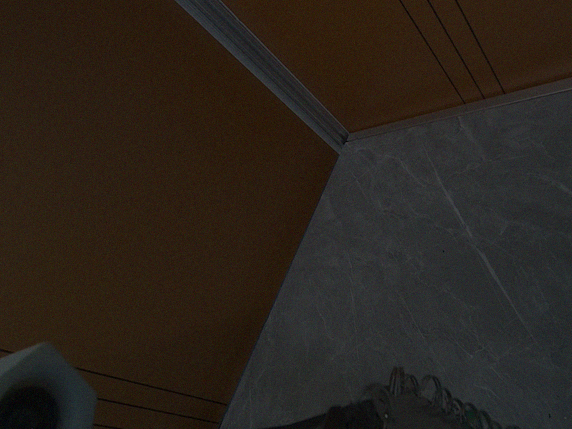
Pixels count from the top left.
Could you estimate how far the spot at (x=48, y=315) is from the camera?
Estimated at 0.605 m.
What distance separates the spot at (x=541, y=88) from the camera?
The camera is 0.447 m from the spot at (x=541, y=88).
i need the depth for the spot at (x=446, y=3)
Somewhere near 0.457 m.
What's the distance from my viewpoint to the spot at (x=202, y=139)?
The spot at (x=202, y=139) sits about 0.714 m away.
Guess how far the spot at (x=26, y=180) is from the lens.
Somewhere near 0.593 m.
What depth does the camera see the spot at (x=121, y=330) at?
Approximately 0.651 m.
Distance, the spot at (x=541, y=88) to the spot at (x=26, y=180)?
0.770 m or so.
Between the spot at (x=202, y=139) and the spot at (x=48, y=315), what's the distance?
Straight line: 0.366 m.
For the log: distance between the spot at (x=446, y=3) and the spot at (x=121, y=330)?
Best guess: 0.709 m.
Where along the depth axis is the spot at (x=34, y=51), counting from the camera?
Approximately 0.600 m.
